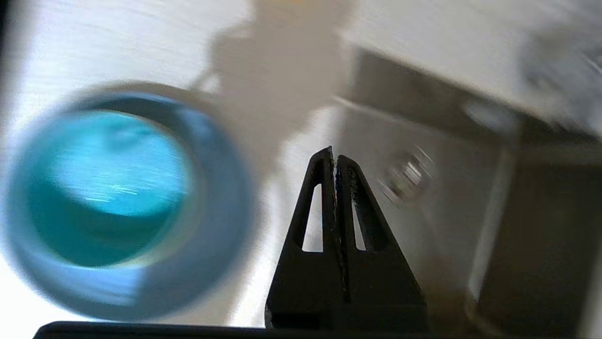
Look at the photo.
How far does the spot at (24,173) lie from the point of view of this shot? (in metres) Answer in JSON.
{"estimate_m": 0.243}
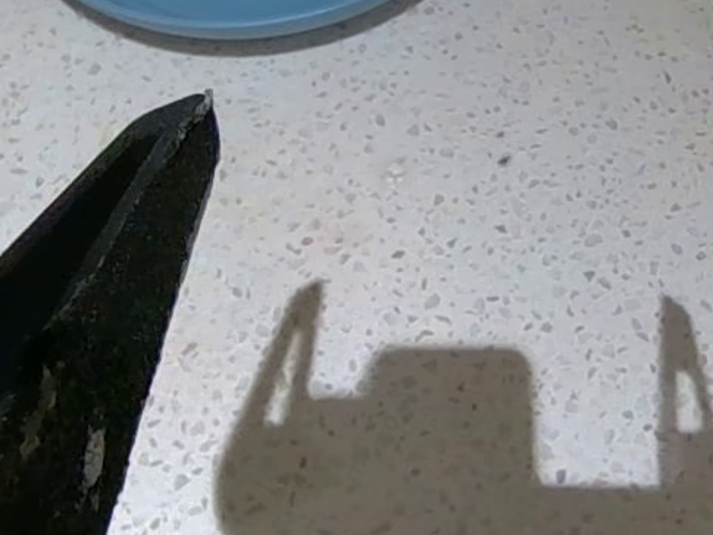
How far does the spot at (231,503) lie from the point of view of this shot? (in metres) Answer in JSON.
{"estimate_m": 0.286}
